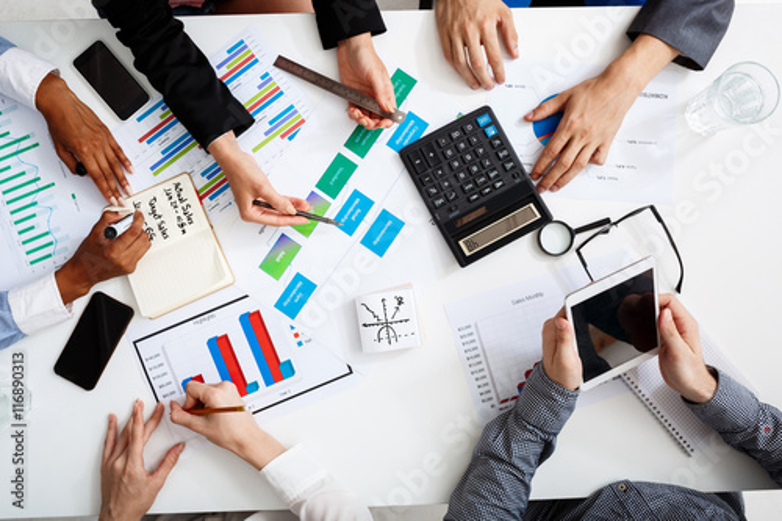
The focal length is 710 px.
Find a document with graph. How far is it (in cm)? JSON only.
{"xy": [507, 335], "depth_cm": 93.8}
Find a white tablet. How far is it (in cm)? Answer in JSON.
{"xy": [615, 321], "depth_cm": 87.5}
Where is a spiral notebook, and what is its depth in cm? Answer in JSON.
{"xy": [674, 401], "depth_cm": 92.6}
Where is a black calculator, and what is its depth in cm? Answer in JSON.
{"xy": [474, 185], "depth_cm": 93.4}
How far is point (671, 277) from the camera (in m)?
0.94
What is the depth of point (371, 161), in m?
0.95
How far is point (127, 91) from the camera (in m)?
0.97
